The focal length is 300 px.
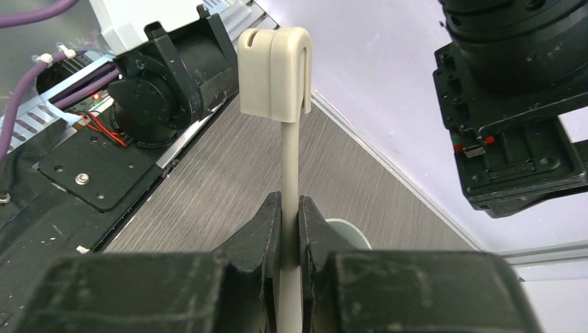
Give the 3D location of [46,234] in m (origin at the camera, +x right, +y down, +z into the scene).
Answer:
(-0.206, 0.055, 0.245)

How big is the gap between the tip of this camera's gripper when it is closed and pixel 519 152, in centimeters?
12.1

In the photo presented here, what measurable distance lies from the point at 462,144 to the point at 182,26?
0.666ft

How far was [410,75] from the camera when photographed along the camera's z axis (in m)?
0.50

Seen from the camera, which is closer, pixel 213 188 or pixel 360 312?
pixel 360 312

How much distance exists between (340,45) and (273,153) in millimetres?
237

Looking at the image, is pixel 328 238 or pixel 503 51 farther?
pixel 503 51

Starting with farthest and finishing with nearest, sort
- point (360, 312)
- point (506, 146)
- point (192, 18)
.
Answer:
point (192, 18) → point (506, 146) → point (360, 312)

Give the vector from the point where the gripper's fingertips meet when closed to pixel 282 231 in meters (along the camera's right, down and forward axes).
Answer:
(-0.001, 0.003, -0.054)

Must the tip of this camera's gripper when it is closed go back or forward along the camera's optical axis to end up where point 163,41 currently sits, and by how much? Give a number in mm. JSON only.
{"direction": "forward", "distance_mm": 49}

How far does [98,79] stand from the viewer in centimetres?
32.5

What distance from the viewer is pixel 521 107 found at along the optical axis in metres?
0.15

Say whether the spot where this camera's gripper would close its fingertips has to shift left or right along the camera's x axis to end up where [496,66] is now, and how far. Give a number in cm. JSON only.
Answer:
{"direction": "right", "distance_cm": 9.7}

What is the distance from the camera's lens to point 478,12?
0.12m

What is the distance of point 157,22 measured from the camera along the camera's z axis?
7.85 inches

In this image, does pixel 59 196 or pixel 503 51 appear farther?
pixel 59 196

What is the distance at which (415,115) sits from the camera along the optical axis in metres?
0.55

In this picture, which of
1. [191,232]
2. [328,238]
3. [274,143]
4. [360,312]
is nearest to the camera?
[360,312]

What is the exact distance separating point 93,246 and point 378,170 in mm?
432

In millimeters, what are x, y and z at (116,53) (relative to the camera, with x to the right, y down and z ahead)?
(-131, -84, 217)

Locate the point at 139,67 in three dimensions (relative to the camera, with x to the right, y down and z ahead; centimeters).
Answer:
(-11.3, -7.2, 21.5)

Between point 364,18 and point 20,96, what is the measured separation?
17.28 inches

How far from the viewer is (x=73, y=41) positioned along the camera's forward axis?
1.029ft

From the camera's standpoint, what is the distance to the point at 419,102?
52.9cm

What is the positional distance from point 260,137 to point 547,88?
0.32 meters

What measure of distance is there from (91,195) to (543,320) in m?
0.81

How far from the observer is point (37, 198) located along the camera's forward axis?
249mm
